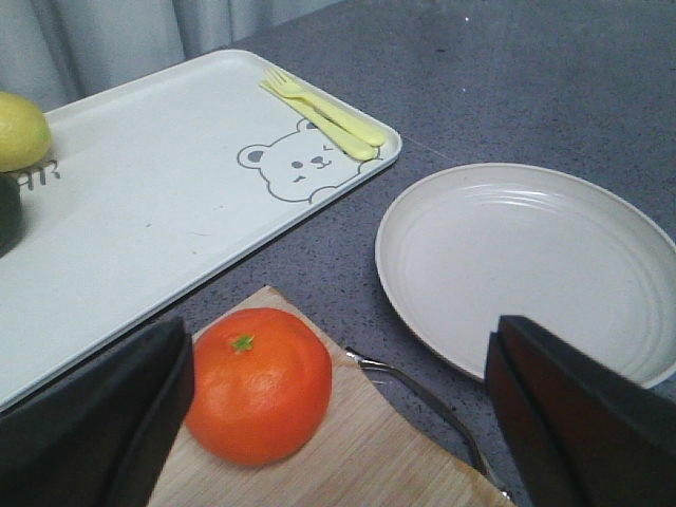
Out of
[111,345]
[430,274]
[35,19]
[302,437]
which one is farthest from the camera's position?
[35,19]

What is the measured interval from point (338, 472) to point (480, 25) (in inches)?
23.37

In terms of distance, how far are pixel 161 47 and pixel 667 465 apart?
593mm

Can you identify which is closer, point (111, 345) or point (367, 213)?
point (111, 345)

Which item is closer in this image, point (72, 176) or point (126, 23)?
point (72, 176)

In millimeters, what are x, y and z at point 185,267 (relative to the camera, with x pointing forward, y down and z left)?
(358, 25, 105)

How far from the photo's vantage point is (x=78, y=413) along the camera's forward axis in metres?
0.075

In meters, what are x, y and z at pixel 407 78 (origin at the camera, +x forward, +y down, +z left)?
(0.566, -0.166, -0.074)

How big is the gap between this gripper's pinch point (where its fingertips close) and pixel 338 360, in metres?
0.182

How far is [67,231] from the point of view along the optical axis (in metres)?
0.380

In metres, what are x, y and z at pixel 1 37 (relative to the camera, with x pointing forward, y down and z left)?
(0.450, -0.167, 0.289)

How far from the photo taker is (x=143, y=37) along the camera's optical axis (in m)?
0.542

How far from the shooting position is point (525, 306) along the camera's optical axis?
0.341m

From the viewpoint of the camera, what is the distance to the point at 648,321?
1.102 feet

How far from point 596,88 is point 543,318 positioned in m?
0.339

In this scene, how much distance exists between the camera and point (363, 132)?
18.46 inches

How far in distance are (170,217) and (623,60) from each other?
1.760ft

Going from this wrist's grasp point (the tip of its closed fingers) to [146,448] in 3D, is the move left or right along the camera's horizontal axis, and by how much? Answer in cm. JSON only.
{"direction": "left", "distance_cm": 3.4}

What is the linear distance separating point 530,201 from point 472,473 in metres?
0.224

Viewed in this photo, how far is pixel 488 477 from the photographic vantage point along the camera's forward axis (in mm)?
257

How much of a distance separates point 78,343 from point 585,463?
0.304 meters

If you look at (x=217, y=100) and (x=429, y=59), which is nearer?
(x=217, y=100)

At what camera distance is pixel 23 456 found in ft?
0.206

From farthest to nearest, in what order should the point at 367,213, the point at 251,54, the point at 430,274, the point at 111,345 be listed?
the point at 251,54
the point at 367,213
the point at 430,274
the point at 111,345

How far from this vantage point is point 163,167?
437 millimetres

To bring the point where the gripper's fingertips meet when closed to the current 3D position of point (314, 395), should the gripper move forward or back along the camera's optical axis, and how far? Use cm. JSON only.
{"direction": "forward", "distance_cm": 12.0}

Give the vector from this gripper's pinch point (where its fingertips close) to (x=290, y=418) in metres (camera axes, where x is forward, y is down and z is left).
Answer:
(0.112, 0.049, 0.020)
